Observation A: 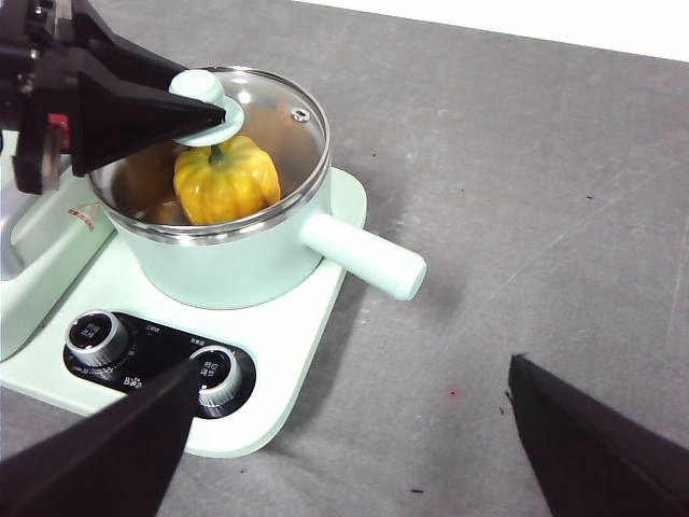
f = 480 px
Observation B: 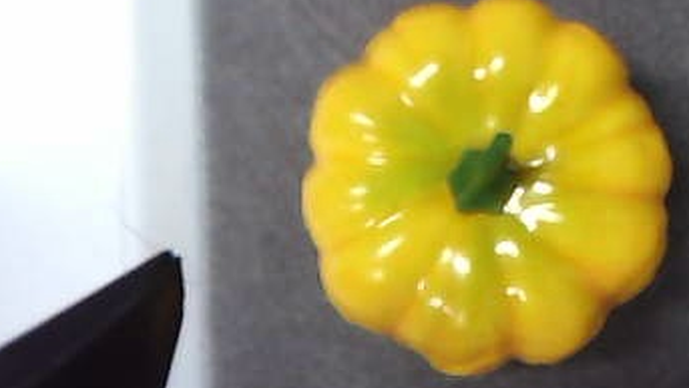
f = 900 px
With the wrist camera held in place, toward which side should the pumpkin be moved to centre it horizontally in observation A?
right

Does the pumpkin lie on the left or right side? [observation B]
right

